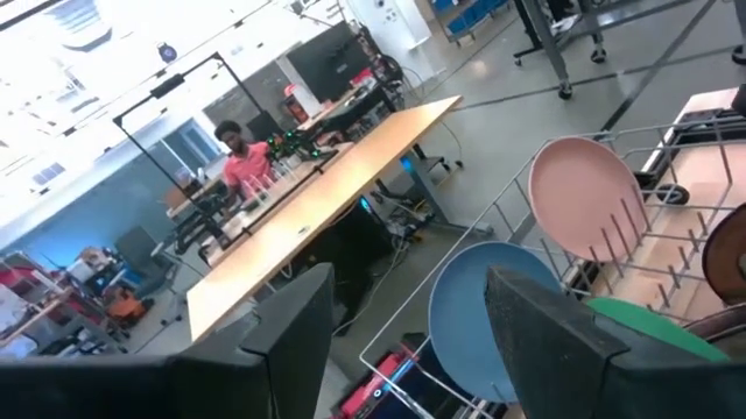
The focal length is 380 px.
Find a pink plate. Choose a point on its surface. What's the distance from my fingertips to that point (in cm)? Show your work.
Where the fingertips would meet: pixel (411, 279), depth ≈ 11.0 cm
Pink plate: pixel (581, 180), depth ≈ 58.1 cm
Forward = object depth - fingertip depth = 58.1 - 11.0 = 47.1 cm
Right of the fingertips ≈ 30.6 cm
Down from the fingertips ≈ -6.9 cm
Distance = sqrt(forward^2 + right^2 + down^2) = sqrt(47.1^2 + 30.6^2 + (-6.9)^2) = 56.6 cm
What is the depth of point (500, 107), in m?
3.689
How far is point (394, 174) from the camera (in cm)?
362.2
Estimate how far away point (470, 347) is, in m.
0.468
